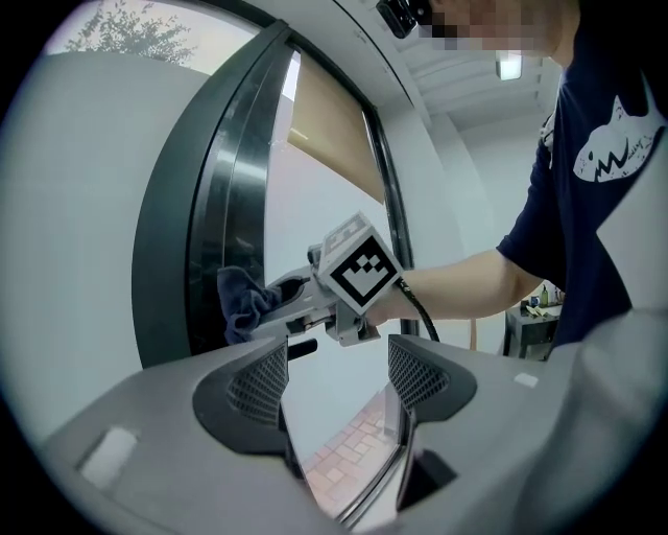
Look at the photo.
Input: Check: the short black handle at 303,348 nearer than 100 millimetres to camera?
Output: no
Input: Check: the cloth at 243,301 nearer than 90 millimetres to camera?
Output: no
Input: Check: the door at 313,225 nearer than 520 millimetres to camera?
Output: yes
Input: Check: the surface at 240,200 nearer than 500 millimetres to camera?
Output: yes
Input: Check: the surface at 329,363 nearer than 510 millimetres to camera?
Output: yes
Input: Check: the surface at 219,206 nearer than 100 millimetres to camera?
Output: no
